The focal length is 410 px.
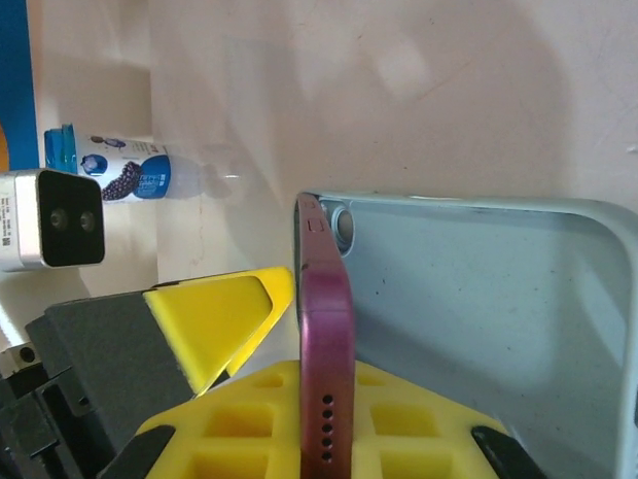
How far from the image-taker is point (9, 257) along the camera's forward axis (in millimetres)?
162

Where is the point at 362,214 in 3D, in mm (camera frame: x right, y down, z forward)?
(18, -10, 168)

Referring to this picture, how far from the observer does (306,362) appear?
0.197 ft

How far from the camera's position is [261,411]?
71 mm

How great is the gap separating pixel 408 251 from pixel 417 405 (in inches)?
3.21

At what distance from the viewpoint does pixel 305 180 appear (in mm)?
209

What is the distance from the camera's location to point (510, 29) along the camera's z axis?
11.1cm

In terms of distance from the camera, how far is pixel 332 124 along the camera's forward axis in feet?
0.61

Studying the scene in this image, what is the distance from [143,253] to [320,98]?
0.49 m

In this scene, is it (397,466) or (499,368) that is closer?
(397,466)

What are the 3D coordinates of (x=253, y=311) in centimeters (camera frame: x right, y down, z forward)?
(-2.3, 2.5, 14.1)

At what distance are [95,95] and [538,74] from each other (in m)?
0.59

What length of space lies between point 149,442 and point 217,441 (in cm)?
1.0

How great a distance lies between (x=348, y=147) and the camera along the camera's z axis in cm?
17.7

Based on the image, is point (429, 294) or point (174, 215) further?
point (174, 215)

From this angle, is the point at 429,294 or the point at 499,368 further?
the point at 429,294

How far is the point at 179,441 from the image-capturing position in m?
0.06

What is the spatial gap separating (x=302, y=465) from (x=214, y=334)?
7.6 centimetres

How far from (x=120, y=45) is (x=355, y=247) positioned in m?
0.55

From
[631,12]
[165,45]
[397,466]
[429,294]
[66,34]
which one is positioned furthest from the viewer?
[66,34]

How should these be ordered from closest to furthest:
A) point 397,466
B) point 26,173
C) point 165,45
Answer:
point 397,466 < point 26,173 < point 165,45

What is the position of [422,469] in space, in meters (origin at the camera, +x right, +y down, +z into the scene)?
(0.016, 0.035, 0.061)

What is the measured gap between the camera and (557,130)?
0.10m
